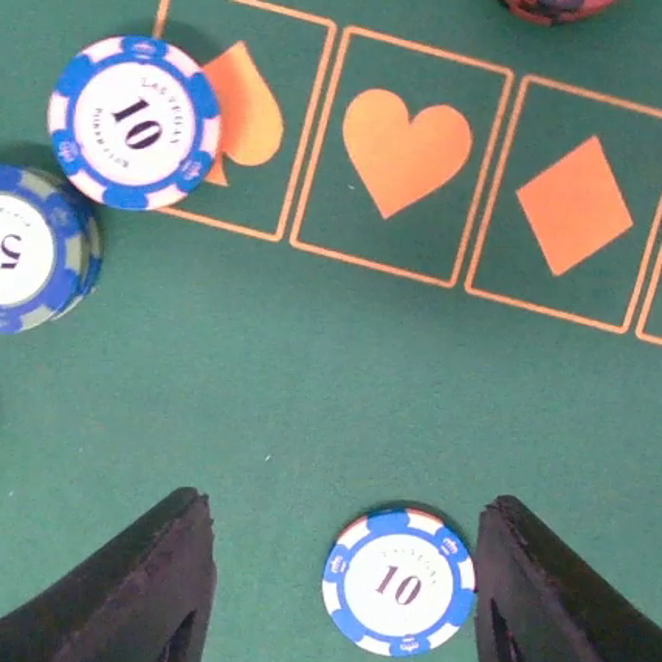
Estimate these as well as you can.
For the blue-and-white striped chip at (134, 120), the width is 0.040 meters.
The blue-and-white striped chip at (134, 120) appears at a camera distance of 0.140 meters.
The distance between the lens and the printed spade at (251, 110) is 0.150 meters.
